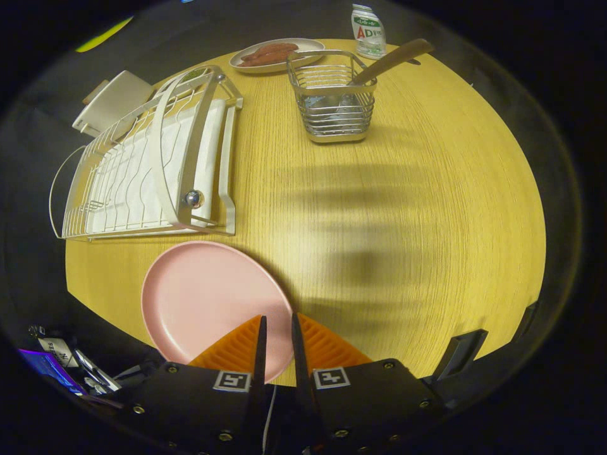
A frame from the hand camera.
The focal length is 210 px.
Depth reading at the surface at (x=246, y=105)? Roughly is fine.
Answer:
0.25 meters.
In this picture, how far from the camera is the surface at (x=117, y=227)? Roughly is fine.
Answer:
0.24 meters.
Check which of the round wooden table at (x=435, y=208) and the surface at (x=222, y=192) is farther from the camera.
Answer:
The surface at (x=222, y=192).
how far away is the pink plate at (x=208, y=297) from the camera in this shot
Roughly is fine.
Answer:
0.19 meters.
